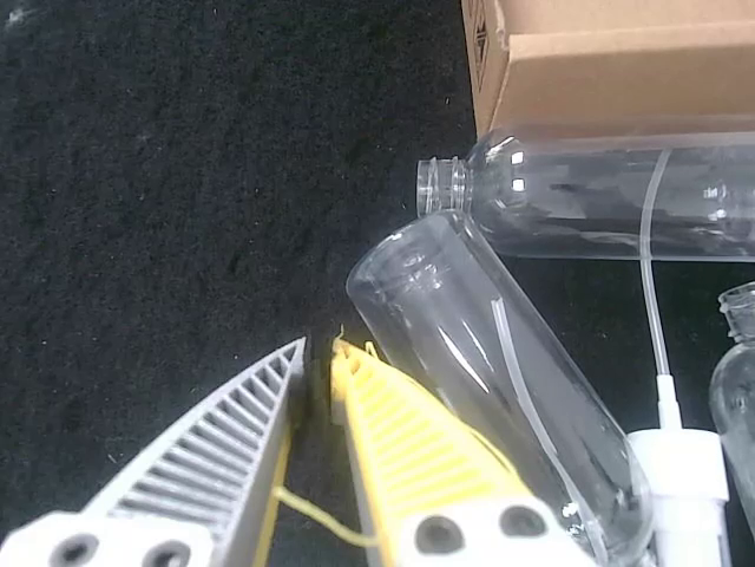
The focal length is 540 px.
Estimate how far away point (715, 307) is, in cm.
16.8
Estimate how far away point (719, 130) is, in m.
0.161
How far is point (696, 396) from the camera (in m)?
0.158
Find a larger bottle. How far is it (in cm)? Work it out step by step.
Position in the image: (564, 197)
Edges: (585, 256), (586, 139)
Size in pixels = sqrt((586 - 585)^2 + (256 - 139)^2) = 117 px
Physical size: about 3.4 cm
Depth = focal length * physical size / size in pixels = 540 * 3.4 / 117 = 15.7 cm
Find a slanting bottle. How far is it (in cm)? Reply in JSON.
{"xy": [733, 386], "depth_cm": 14.4}
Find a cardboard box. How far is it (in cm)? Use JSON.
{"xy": [593, 64], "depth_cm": 14.6}
